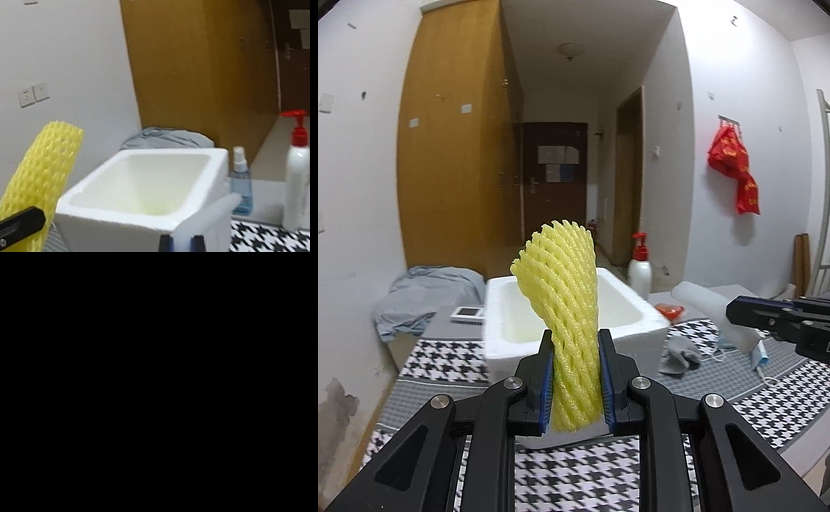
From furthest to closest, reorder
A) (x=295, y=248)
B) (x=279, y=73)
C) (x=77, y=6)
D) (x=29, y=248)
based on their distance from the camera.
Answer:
(x=279, y=73) > (x=77, y=6) > (x=295, y=248) > (x=29, y=248)

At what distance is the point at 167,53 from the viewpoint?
153.3 centimetres

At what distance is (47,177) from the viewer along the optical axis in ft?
0.56

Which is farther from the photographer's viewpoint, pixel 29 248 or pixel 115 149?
pixel 115 149

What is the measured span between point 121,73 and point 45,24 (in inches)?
24.81

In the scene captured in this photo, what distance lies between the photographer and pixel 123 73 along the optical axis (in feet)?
5.48

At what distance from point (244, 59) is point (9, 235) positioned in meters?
2.10

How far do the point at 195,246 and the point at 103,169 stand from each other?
10.34 inches

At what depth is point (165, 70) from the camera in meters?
1.58

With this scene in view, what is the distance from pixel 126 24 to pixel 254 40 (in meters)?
1.30

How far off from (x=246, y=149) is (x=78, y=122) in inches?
54.46

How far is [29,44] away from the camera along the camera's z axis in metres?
1.11

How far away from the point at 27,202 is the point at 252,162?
2284mm

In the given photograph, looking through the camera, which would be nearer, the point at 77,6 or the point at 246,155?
the point at 77,6

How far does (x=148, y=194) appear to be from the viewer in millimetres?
384

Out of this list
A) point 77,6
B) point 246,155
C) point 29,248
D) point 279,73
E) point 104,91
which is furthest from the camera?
point 279,73

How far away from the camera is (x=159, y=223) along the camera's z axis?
197 mm

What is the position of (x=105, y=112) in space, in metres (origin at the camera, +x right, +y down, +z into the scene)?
(-0.306, -0.091, 1.546)

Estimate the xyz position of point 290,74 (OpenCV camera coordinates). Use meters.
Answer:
(1.957, -0.850, 3.301)

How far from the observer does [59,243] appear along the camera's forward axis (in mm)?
441

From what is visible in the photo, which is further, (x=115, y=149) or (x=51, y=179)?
(x=115, y=149)

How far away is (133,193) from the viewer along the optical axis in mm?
387

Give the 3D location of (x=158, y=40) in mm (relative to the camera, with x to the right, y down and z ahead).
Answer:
(12, -547, 1538)
